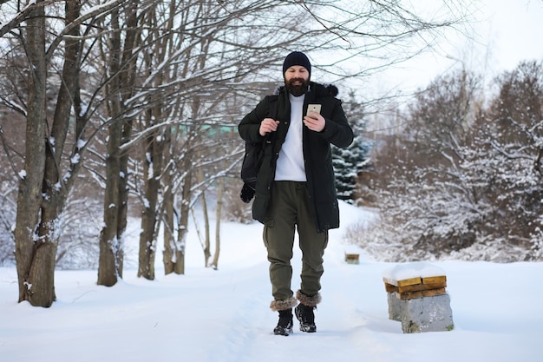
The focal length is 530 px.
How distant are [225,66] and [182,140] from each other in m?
10.8

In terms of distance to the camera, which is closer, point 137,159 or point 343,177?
point 137,159

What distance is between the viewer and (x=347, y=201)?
35.5m

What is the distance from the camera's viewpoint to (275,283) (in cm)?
339

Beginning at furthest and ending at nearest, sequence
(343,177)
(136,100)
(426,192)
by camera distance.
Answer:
1. (343,177)
2. (426,192)
3. (136,100)

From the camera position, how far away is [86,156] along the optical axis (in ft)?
41.3

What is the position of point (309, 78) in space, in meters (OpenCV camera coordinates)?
(0.25, -0.67, 3.47)

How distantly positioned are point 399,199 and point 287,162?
18.6m

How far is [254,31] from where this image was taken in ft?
21.9

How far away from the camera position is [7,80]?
238 inches

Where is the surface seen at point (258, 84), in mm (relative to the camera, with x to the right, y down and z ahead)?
(-149, -1143, 6250)

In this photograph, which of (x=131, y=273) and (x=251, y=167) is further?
(x=131, y=273)

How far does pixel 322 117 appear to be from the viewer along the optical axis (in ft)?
10.2

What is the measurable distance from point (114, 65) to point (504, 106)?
14254mm

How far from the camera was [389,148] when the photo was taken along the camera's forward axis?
25859 mm

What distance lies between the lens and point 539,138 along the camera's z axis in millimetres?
15797

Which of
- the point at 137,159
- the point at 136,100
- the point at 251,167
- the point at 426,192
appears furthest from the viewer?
the point at 426,192

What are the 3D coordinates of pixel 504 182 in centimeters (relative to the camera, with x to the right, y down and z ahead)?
(777, 6, 1756)

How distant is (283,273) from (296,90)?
3.87ft

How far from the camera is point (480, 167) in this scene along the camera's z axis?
1803 centimetres

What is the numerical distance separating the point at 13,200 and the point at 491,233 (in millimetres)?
17021

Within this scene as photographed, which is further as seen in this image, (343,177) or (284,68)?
(343,177)

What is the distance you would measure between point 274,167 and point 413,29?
140cm
